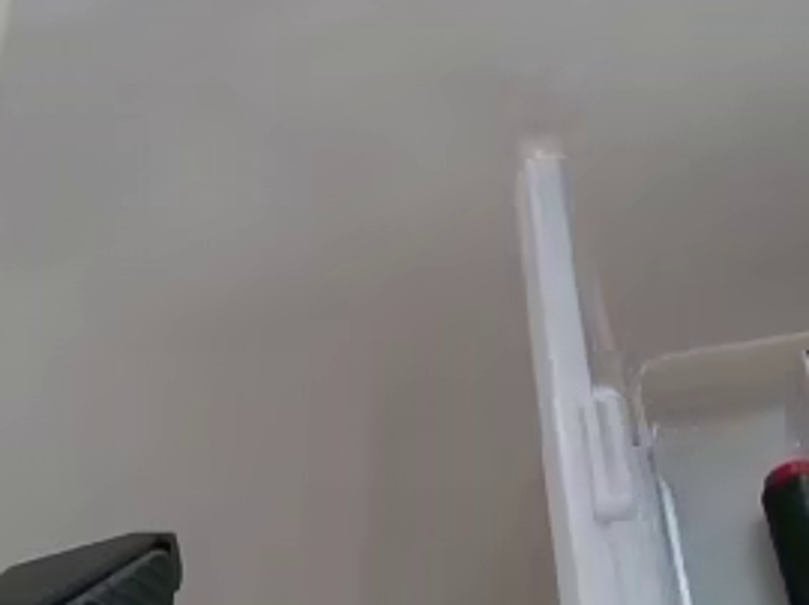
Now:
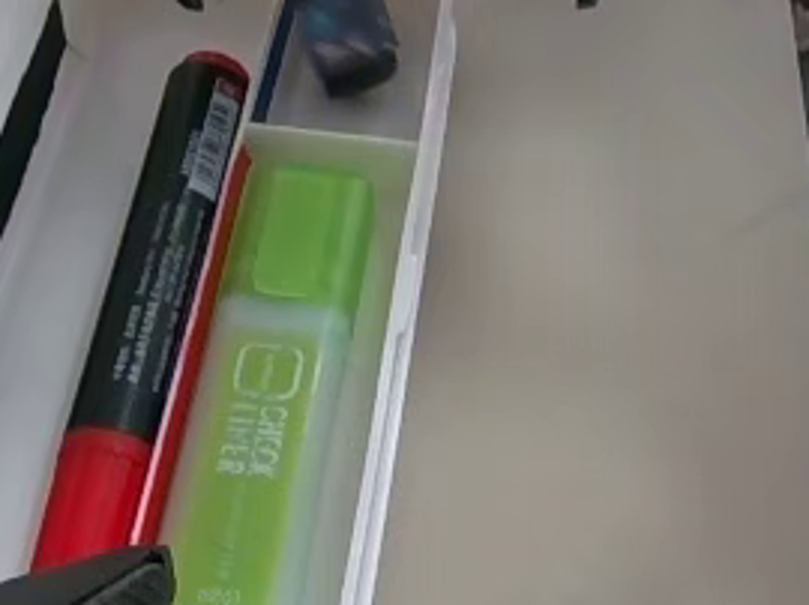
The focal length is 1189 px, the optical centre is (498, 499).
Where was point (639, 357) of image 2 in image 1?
out of view
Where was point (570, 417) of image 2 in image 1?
out of view
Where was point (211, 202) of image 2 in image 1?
out of view
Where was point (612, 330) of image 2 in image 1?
out of view
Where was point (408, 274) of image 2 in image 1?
out of view
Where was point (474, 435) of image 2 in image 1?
out of view
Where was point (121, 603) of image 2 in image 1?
on the gripper
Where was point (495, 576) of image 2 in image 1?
out of view
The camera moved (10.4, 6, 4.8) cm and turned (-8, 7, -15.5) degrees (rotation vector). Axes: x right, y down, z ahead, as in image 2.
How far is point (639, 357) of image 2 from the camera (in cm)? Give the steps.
Same point in image 1: out of view, so can't triangulate
Depth by eye ≈ 24.6 cm
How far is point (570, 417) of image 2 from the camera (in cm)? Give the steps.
Same point in image 1: out of view, so can't triangulate
Depth by eye ≈ 23.9 cm
